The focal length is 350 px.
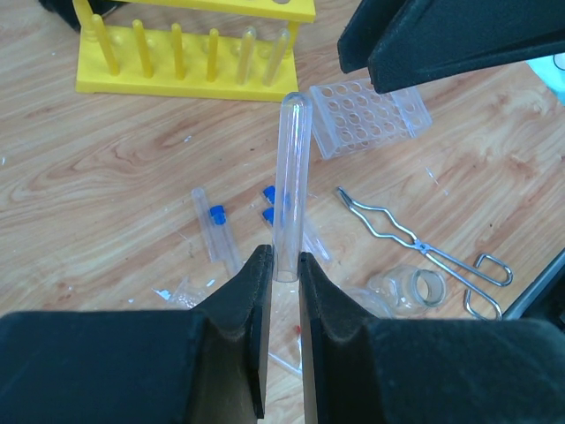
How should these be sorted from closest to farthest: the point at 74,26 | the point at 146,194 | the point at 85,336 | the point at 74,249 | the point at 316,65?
the point at 85,336
the point at 74,249
the point at 146,194
the point at 74,26
the point at 316,65

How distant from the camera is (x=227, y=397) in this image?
2.15 inches

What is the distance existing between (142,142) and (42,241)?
128 mm

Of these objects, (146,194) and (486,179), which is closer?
(146,194)

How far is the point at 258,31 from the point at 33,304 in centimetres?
37.8

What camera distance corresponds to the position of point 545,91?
20.72 inches

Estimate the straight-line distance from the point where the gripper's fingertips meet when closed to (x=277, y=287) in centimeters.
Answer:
19.6

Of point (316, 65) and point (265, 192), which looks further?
point (316, 65)

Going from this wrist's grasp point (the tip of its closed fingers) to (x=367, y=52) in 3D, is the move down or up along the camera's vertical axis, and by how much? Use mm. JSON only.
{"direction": "up", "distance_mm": 82}

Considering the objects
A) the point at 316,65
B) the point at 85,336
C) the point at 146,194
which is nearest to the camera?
the point at 85,336

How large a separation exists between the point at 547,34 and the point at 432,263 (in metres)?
0.319

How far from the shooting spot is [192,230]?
335 millimetres

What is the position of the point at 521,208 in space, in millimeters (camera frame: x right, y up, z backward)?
(303, 9, -443)

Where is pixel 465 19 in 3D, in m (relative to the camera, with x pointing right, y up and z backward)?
(0.050, 0.055, -0.096)

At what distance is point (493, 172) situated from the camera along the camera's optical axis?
45.0cm

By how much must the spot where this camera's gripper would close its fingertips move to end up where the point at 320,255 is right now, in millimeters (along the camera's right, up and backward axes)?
(34, -23, -208)

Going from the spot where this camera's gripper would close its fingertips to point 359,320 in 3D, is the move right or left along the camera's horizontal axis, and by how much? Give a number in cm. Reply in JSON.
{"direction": "right", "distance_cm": 1.7}

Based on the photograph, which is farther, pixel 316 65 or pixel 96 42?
pixel 316 65

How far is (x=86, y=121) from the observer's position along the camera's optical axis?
34.2 cm

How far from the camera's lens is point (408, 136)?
42.2 cm

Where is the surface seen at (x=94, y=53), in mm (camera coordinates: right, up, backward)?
(-199, 166, -349)

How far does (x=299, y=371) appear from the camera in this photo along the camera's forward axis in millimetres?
319

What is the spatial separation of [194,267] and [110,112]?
18.2 centimetres

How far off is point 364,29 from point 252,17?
359 millimetres

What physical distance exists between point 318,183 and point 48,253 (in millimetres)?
267

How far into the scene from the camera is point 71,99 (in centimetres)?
34.5

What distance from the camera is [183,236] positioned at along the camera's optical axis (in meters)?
0.331
